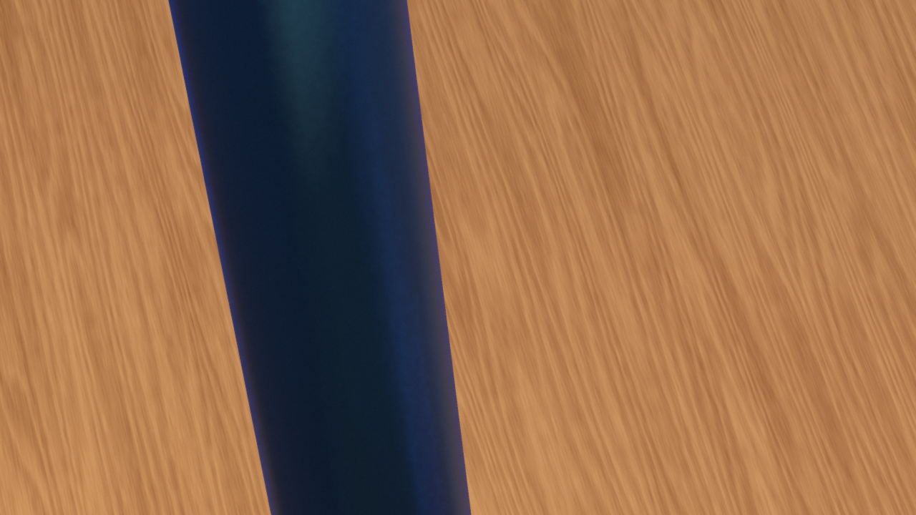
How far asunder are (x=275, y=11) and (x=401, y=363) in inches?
4.57

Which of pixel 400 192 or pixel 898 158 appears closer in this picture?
pixel 400 192

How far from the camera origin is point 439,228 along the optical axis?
4.218 feet

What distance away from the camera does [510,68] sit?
1.327 m

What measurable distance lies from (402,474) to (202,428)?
1.595ft

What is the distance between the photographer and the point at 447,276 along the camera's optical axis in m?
1.272

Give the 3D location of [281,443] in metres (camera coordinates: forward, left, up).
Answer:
(0.764, 0.040, -0.042)

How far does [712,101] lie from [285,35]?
0.661 m

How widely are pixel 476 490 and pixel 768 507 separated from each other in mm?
107

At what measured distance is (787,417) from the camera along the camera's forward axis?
121.7cm

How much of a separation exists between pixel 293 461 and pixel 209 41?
13.5 cm

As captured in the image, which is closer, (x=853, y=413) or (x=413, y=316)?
(x=413, y=316)

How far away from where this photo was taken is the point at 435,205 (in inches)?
50.88

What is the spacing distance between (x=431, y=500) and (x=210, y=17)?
166mm

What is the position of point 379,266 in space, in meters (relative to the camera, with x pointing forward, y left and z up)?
(0.714, 0.017, -0.002)

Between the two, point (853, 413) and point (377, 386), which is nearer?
point (377, 386)

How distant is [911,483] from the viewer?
47.01 inches

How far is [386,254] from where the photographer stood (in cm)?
71.4

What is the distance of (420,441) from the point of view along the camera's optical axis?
0.765 metres

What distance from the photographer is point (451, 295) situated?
49.87 inches

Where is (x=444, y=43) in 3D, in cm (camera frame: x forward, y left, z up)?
(133.8, 0.5, 8.6)
